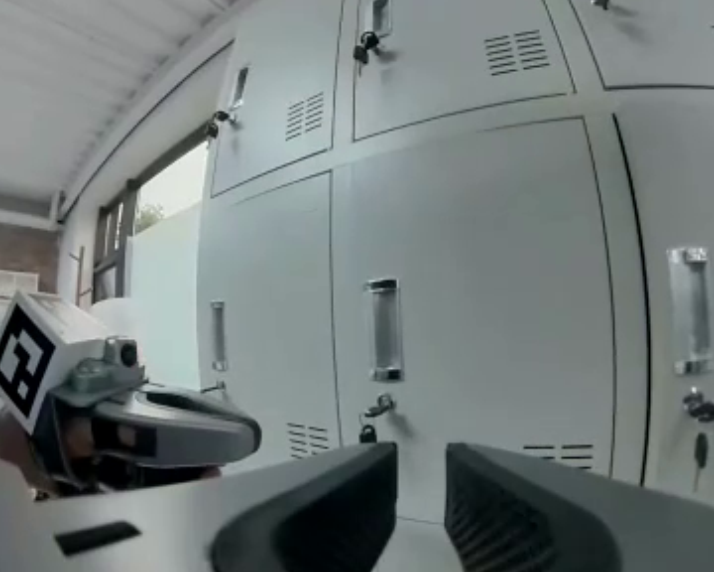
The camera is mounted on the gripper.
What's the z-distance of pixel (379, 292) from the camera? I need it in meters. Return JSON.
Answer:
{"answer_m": 0.322}
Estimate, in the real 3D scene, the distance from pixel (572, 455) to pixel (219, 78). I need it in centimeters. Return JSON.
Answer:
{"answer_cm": 238.1}
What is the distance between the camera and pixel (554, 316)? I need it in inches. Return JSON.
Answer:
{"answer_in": 9.0}
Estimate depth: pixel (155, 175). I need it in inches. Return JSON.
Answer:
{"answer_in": 102.5}
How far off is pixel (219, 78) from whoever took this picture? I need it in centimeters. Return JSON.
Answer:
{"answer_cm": 170.2}
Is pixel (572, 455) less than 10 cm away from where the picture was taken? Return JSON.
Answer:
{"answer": false}
